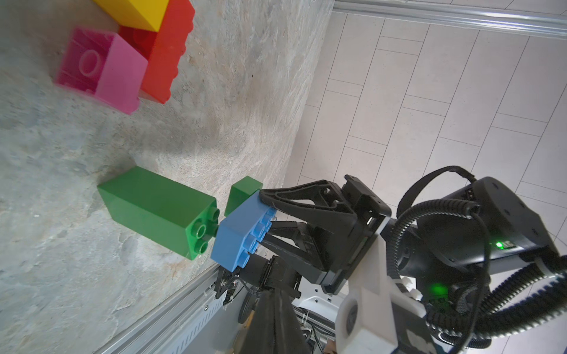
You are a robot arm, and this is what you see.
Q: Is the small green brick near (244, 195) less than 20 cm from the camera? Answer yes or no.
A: yes
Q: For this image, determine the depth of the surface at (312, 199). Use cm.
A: The depth is 19.5 cm.
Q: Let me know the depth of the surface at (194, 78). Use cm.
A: 18.1 cm.
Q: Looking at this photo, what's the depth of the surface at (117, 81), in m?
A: About 0.102 m.
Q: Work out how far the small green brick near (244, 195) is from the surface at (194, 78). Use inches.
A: Estimated: 4.4 in.
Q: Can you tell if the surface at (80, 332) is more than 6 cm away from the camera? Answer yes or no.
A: yes
